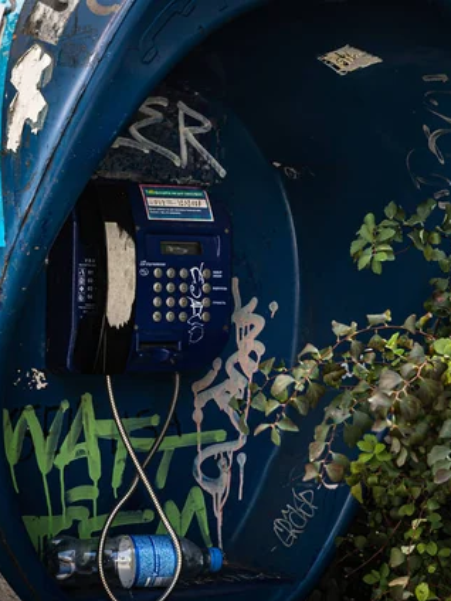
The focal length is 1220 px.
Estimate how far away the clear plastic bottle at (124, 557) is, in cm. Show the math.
Edge pixels: (48, 561), (222, 561)
Actual span ≈ 36.5 cm
Span in the image = 222 - 48 = 174 px
Distance = focal length * actual span / span in the image = 1220 * 36.5 / 174 = 255.9 cm
